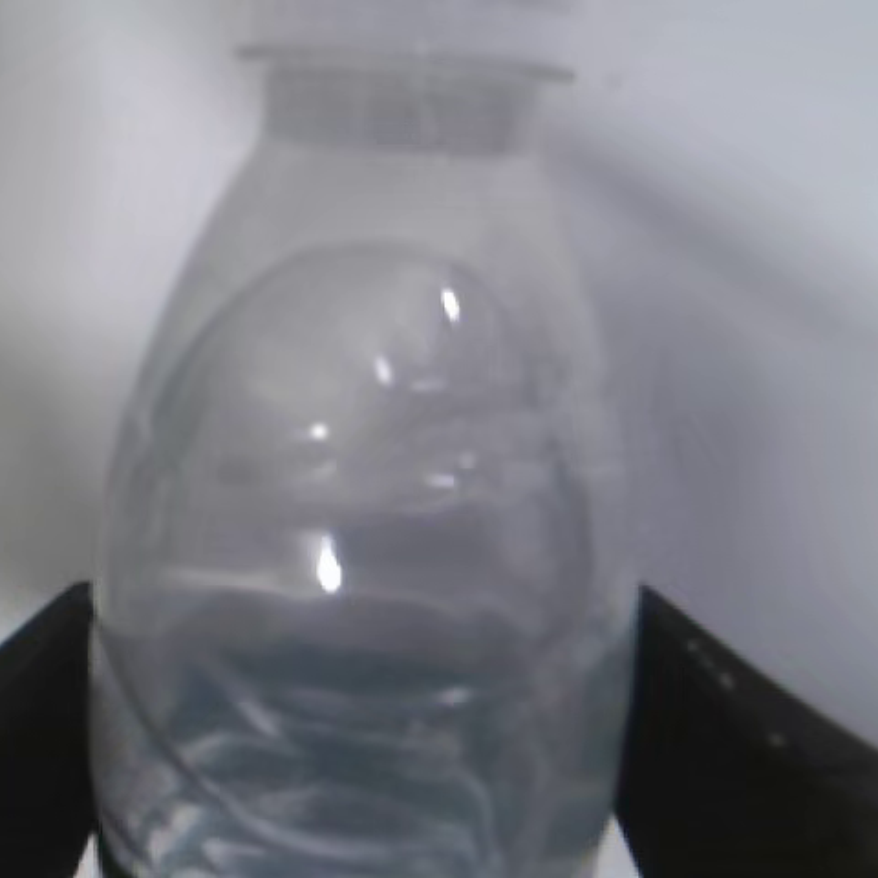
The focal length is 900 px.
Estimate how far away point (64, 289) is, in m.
0.121
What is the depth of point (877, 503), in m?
0.125
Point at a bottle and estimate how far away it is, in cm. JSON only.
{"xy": [443, 586], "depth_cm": 12.7}
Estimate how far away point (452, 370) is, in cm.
12.4
